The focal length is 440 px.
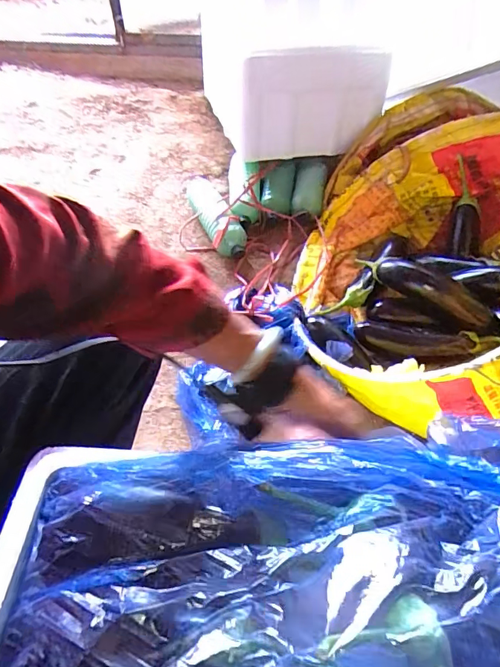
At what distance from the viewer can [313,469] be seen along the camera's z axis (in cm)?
34.0

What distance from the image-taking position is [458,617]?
0.26 m

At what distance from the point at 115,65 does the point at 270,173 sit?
0.73 metres

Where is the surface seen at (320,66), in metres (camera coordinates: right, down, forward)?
(0.153, -0.576, 0.943)

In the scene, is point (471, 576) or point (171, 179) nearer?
point (471, 576)

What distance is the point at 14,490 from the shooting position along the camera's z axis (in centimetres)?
39.1

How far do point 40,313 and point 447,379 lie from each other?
1.689ft

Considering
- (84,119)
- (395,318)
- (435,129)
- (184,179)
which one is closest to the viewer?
(395,318)

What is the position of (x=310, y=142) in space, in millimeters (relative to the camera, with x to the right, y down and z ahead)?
(173, -546, 1250)

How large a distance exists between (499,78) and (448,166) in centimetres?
26.0

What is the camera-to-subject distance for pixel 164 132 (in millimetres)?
1217

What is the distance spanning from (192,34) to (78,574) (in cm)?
147.3

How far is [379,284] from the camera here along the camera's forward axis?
0.87 meters

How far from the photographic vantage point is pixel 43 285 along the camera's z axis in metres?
0.28

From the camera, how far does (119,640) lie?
0.27m

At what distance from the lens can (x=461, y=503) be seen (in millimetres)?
346

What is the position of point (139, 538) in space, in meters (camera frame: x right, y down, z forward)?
(-0.081, 0.149, 0.319)

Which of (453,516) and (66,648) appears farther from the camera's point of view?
(453,516)

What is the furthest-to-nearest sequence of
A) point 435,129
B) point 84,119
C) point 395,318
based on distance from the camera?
point 84,119 > point 435,129 > point 395,318

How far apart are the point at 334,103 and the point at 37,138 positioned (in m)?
0.83

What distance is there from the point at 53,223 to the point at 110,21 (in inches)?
61.29

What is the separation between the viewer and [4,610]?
0.34 metres

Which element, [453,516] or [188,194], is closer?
[453,516]
